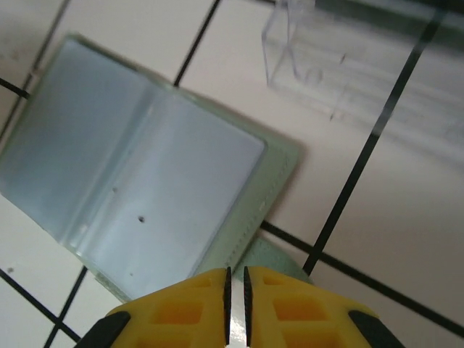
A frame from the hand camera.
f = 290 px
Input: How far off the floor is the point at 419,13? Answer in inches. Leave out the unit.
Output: 0.0
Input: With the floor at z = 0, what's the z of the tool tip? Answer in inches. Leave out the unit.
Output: 1.4
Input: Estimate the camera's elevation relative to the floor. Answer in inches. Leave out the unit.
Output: 5.1
